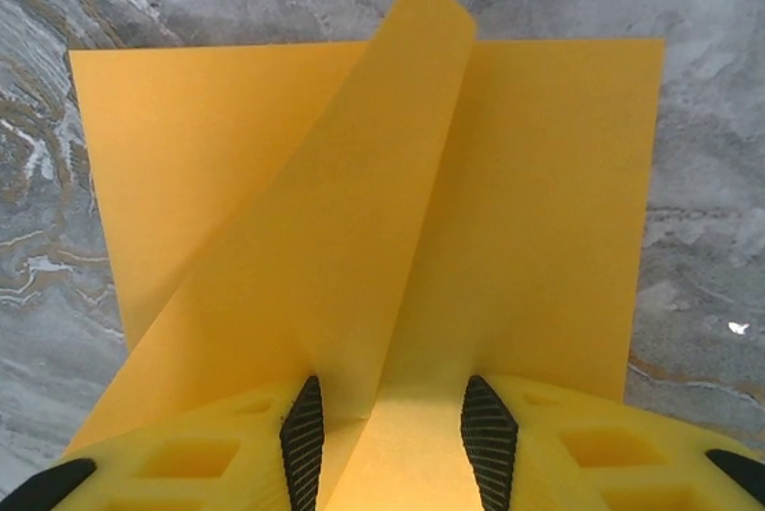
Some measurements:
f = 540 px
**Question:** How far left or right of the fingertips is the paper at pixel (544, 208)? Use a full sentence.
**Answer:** The off-center distance of the paper at pixel (544, 208) from the gripper centerline is 2.1 centimeters right.

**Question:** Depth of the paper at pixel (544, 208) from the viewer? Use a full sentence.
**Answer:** The scene depth at the paper at pixel (544, 208) is 7.8 centimeters.

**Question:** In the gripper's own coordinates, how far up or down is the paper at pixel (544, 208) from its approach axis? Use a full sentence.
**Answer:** In the end effector frame, the vertical misalignment between the approach axis and the paper at pixel (544, 208) is 3.7 centimeters up.

